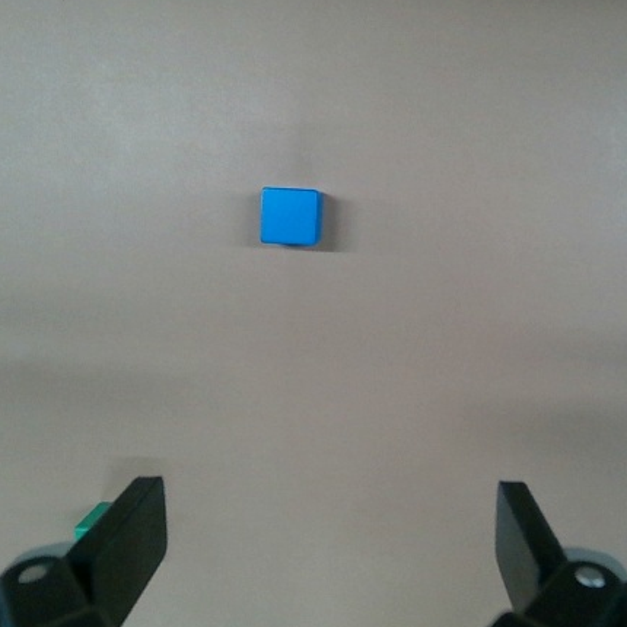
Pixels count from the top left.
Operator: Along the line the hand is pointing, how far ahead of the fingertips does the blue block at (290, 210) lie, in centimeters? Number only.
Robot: 34.2
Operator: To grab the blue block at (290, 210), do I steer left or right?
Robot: left
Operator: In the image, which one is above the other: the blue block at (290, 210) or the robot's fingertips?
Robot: the blue block at (290, 210)
